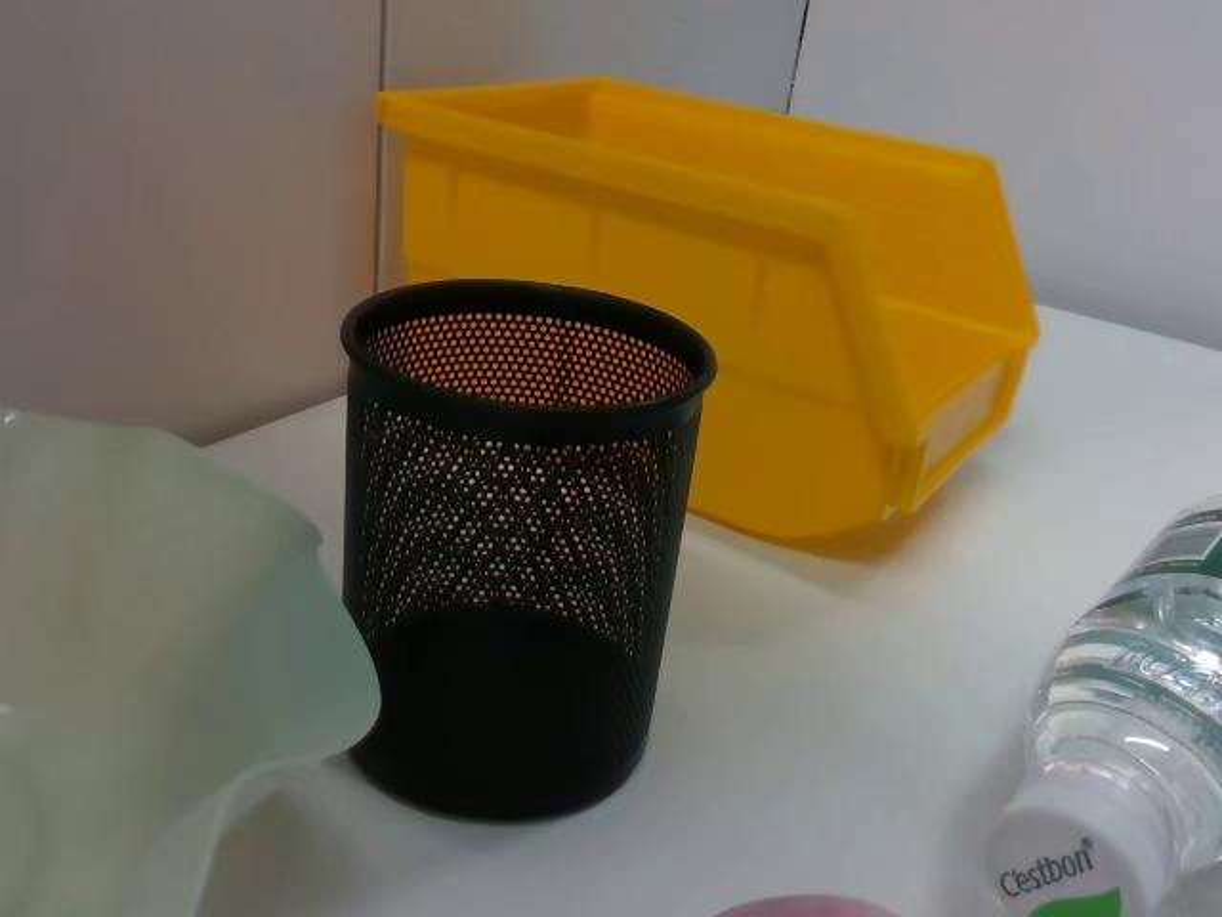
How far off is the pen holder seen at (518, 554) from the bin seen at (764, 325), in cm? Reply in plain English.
Measured in 3D, the distance from the bin seen at (764, 325) to the pen holder seen at (518, 554) is 15.2 centimetres.
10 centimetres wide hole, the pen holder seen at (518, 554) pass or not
yes
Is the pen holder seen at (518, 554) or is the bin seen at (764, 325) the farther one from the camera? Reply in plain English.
Checking the pen holder seen at (518, 554) against the bin seen at (764, 325), the farther from the camera turns out to be the bin.
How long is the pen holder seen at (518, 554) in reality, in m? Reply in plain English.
The longest side of the pen holder seen at (518, 554) is approximately 0.129 metres.
